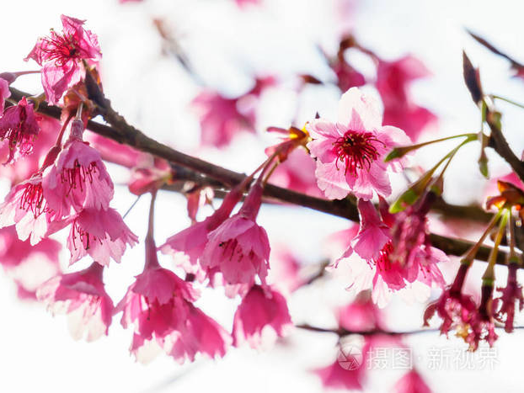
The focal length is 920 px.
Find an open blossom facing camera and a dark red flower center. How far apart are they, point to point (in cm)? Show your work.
Open blossom facing camera: at (354, 149), depth ≈ 22.2 cm
Dark red flower center: at (355, 151), depth ≈ 22.3 cm
Gap in the image plane ≈ 0.1 cm
Depth gap = 22.3 − 22.2 = 0.1 cm
Distance = √(gap in the image plane² + depth gap²) = √(0.1² + 0.1²) = 0.1 cm
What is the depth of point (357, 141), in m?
0.223
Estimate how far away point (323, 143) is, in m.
0.221
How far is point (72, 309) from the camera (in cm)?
25.2
